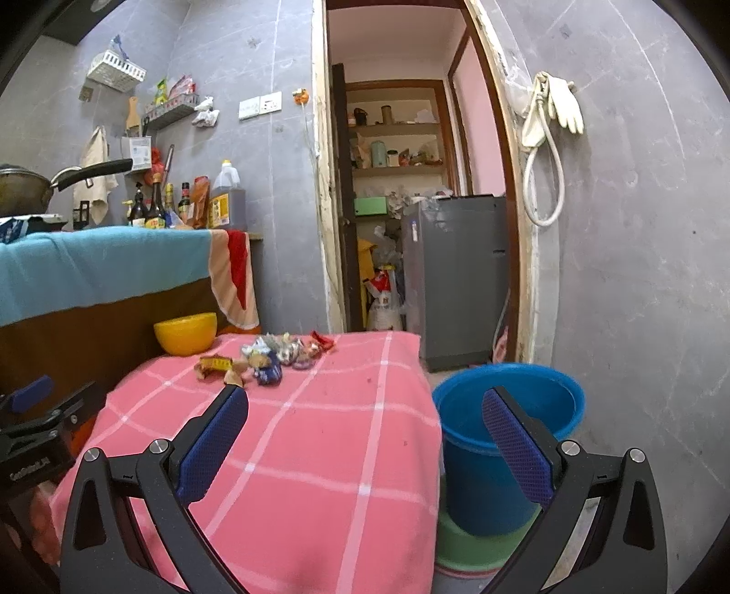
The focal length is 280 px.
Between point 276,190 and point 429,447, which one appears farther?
point 276,190

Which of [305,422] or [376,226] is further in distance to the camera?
[376,226]

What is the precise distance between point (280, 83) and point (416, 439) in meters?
1.086

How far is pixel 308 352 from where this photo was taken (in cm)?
42.2

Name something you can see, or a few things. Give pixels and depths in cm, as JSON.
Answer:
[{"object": "blue bucket", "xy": [481, 484], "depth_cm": 31.0}]

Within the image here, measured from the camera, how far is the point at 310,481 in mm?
183

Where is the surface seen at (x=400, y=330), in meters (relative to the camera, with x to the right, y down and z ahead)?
(0.245, 0.165, 1.783)

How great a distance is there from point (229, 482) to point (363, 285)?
1609mm

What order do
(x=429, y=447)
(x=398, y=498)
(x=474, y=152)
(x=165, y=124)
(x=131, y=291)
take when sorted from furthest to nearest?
1. (x=474, y=152)
2. (x=165, y=124)
3. (x=131, y=291)
4. (x=429, y=447)
5. (x=398, y=498)

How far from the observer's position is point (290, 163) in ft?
2.633

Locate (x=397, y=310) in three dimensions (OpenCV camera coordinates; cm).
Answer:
(22.0, 3.6, 177.2)

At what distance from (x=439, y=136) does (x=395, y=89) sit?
0.526 meters

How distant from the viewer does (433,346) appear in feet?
4.167

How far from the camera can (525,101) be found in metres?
0.603

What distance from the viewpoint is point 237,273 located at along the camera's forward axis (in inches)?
26.87

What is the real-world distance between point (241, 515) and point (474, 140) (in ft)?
6.474

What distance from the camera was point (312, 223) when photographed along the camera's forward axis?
0.843 m

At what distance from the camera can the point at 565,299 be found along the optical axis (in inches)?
30.54
